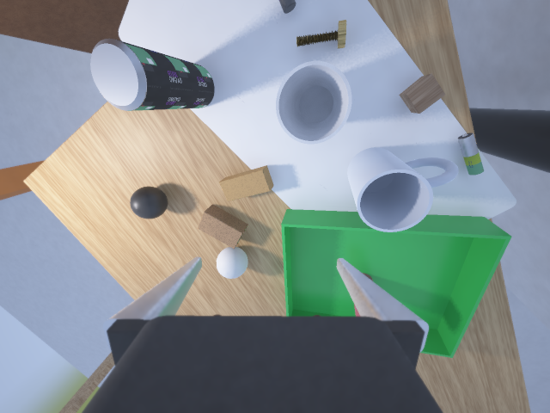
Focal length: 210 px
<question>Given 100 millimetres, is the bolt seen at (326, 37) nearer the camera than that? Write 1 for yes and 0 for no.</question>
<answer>0</answer>
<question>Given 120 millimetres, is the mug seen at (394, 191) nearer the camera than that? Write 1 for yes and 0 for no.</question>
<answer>0</answer>
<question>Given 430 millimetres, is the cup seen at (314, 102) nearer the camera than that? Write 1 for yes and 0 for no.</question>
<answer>1</answer>
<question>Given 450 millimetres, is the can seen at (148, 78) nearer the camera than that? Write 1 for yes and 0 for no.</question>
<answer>1</answer>
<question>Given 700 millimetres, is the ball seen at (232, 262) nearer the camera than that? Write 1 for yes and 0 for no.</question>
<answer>1</answer>
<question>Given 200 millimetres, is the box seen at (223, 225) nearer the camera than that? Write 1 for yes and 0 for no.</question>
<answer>0</answer>
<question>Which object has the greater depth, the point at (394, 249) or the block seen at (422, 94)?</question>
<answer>The point at (394, 249).</answer>
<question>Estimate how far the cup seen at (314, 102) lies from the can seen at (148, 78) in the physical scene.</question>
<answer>183 millimetres.</answer>
